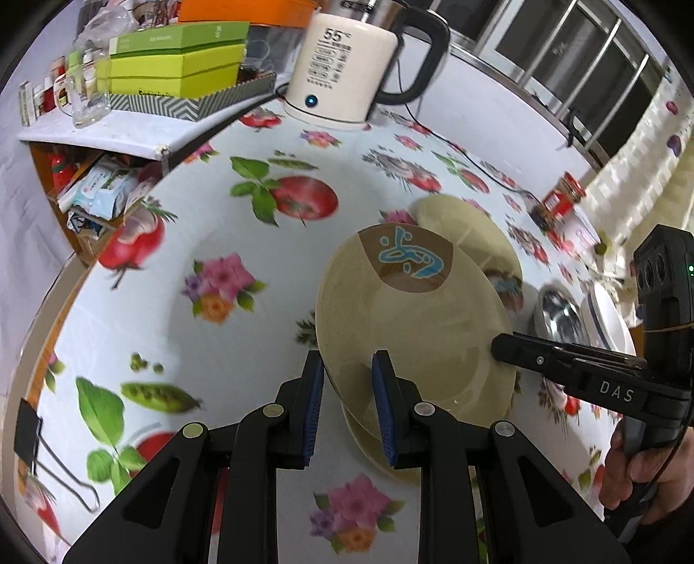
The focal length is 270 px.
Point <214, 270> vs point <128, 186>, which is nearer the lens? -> point <214, 270>
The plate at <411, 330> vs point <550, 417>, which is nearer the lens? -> plate at <411, 330>
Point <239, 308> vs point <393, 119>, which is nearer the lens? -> point <239, 308>
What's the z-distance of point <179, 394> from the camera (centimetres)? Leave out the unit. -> 12.7
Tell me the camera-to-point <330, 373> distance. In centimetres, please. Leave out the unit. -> 11.3
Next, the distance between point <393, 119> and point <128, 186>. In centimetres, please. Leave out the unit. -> 62.4
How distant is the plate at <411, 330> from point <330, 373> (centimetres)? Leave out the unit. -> 6.3
